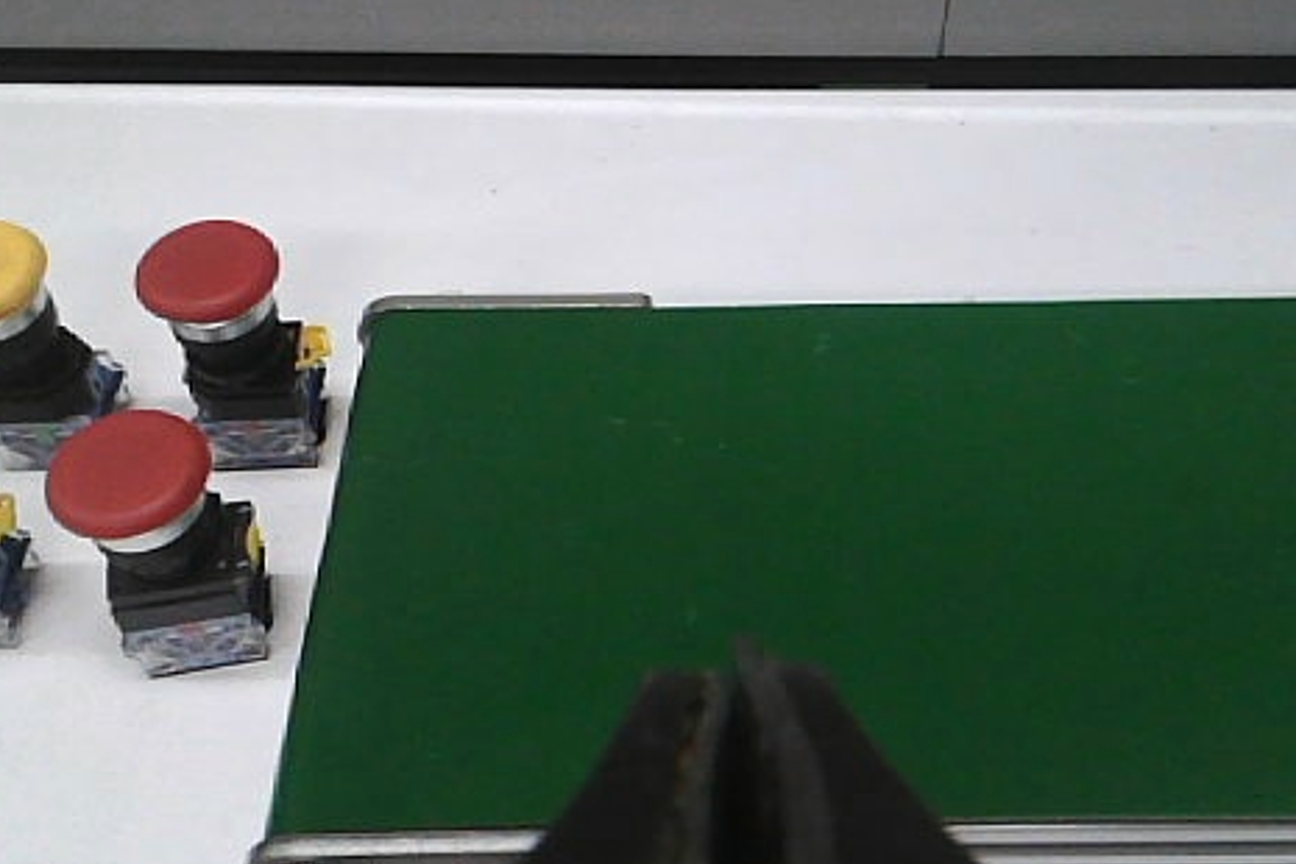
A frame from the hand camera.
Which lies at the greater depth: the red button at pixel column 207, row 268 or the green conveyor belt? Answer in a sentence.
Of the red button at pixel column 207, row 268 and the green conveyor belt, the camera is farther from the red button.
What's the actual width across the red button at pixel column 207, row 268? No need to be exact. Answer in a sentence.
The span of the red button at pixel column 207, row 268 from edge to edge is 0.04 metres.
